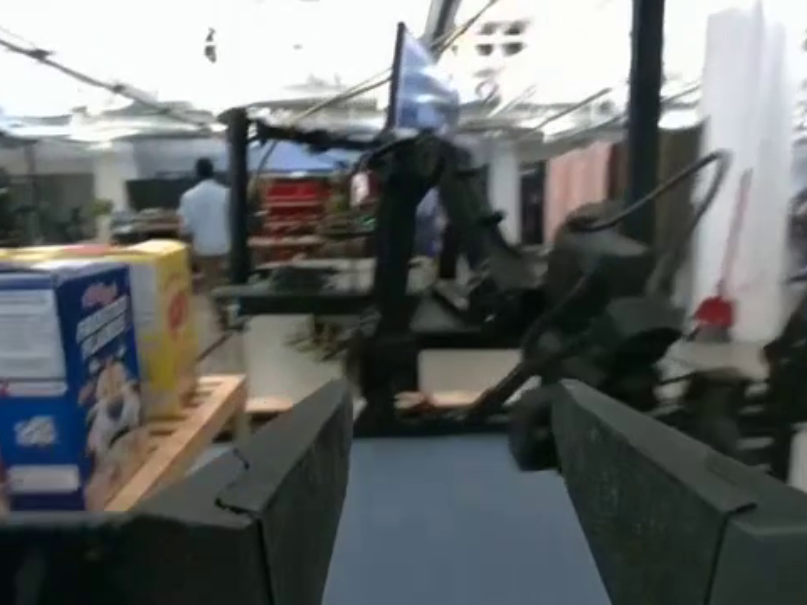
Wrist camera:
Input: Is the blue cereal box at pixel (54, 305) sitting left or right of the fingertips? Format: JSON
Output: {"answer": "left"}
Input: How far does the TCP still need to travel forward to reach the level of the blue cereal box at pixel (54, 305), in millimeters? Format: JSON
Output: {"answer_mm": 136}
